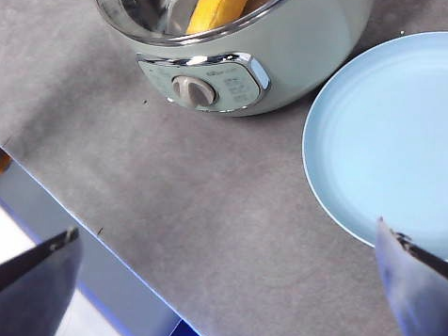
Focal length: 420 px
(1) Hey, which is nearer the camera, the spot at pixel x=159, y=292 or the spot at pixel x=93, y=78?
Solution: the spot at pixel x=159, y=292
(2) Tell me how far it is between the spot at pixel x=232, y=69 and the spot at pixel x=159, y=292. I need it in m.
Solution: roughly 0.216 m
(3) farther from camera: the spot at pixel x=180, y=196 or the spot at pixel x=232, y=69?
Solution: the spot at pixel x=180, y=196
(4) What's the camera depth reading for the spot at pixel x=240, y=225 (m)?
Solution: roughly 0.397 m
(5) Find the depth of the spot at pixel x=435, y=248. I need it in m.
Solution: roughly 0.318 m
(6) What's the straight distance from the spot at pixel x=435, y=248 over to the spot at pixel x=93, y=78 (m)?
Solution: roughly 0.446 m
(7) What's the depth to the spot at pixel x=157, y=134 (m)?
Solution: roughly 0.480 m
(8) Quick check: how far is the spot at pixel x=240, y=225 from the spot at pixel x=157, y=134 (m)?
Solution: roughly 0.153 m
